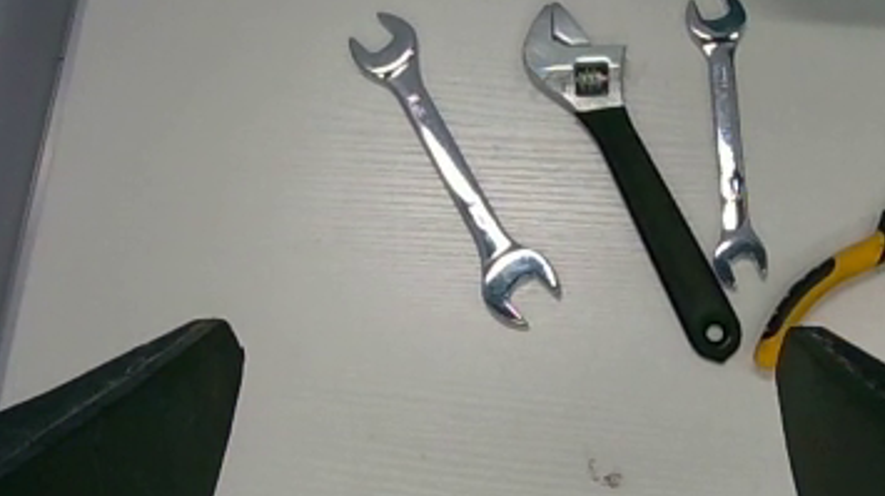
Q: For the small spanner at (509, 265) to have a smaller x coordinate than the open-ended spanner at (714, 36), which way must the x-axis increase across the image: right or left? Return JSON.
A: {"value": "right"}
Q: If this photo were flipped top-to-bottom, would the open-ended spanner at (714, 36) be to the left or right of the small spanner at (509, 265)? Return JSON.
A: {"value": "right"}
